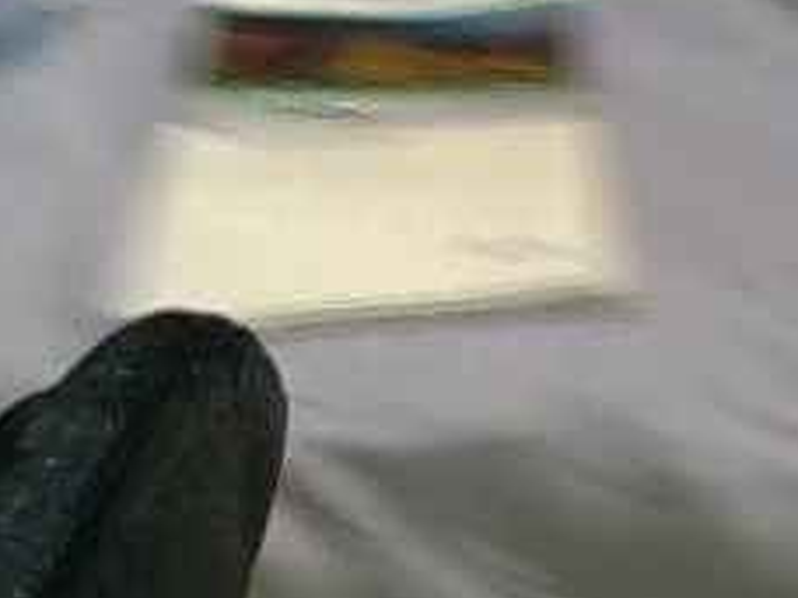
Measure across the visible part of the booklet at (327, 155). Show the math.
Real size ~ 20.7 cm
Edges: (150, 162), (612, 145)
Size in the image = sqrt((612 - 150)**2 + (162 - 145)**2) = 462 px
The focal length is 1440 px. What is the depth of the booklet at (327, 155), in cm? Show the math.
Depth = focal length * real size / size in the image = 1440 * 20.7 / 462 = 64.5 cm
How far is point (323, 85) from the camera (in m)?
0.698
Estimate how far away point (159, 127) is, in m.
0.665
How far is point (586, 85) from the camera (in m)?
0.707
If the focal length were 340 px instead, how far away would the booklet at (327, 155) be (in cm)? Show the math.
Depth = focal length * real size / size in the image = 340 * 20.7 / 462 = 15.2 cm
